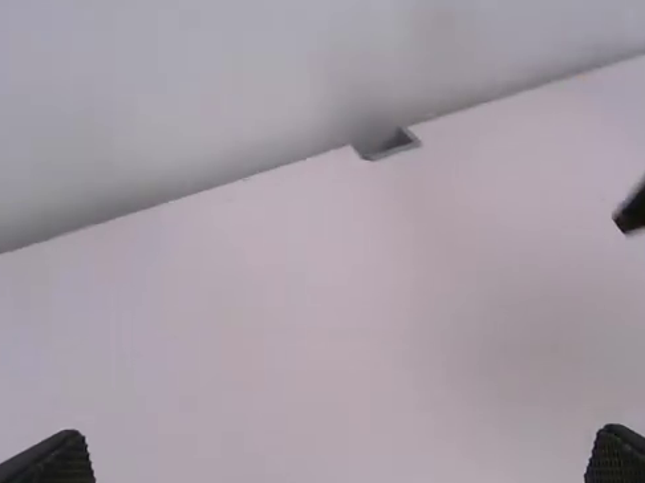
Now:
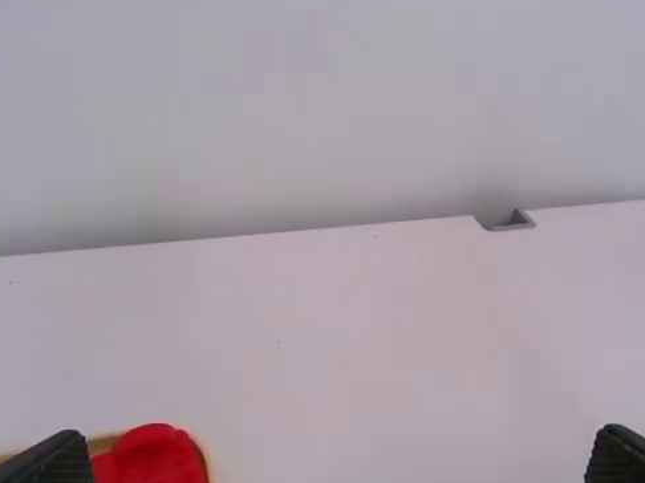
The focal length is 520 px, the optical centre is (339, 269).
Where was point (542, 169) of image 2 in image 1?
[410, 77]
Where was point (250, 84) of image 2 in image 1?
[10, 56]
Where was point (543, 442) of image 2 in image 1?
[423, 408]
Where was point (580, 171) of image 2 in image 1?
[454, 71]
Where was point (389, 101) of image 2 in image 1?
[202, 40]
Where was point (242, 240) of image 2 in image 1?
[74, 238]
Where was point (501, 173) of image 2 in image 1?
[364, 92]
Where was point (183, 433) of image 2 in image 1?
out of view
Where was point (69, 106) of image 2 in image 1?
out of view
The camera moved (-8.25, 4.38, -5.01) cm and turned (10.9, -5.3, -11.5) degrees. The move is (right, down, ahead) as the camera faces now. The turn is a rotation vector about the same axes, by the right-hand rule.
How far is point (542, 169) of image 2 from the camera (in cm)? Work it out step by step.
In image 1: (410, 77)
Lens distortion: small
Corrected for the turn = (410, 77) rotated by (-10.9, 5.3, 11.5) degrees = (481, 202)
Parallax in x = 481 - 542 = -61 px
Pixels from centre = 481 - 339 = 142 px
Depth = (focal length * move right - pixels from centre * move ahead) / parallax = (520 * (-8.25) - 142 * (-5.01)) / (-61) = (-4290 - (-711.42)) / (-61) = -3578.58 / (-61) = 58.7 cm
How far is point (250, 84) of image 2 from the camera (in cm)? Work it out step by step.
In image 1: (10, 56)
Lens distortion: small
Corrected for the turn = (10, 56) rotated by (-10.9, 5.3, 11.5) degrees = (125, 122)
Parallax in x = 125 - 250 = -125 px
Pixels from centre = 125 - 339 = -214 px
Depth = (focal length * move right - pixels from centre * move ahead) / parallax = (520 * (-8.25) - (-214) * (-5.01)) / (-125) = (-4290 - 1072.14) / (-125) = -5362.14 / (-125) = 42.9 cm
